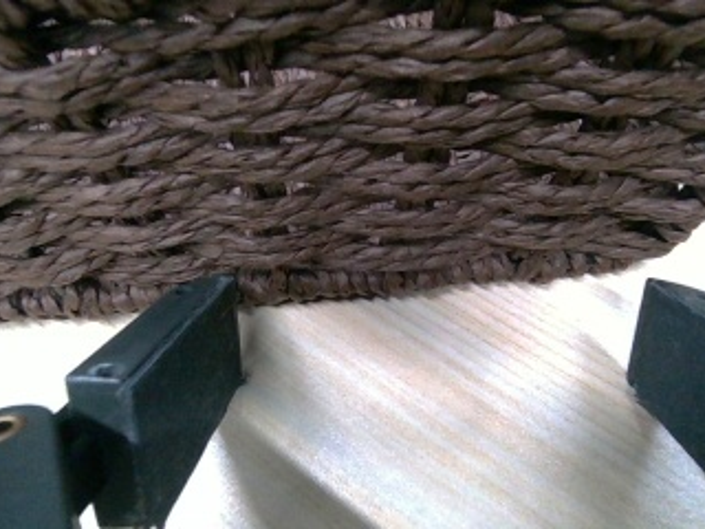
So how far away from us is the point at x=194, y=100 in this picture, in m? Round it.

0.07m

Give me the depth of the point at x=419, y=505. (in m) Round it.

0.09m

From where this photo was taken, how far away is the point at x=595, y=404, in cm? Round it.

9cm

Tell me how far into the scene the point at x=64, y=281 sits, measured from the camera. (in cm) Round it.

10cm

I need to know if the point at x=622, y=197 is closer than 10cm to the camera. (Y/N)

Y

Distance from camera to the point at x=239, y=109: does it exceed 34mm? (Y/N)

Y

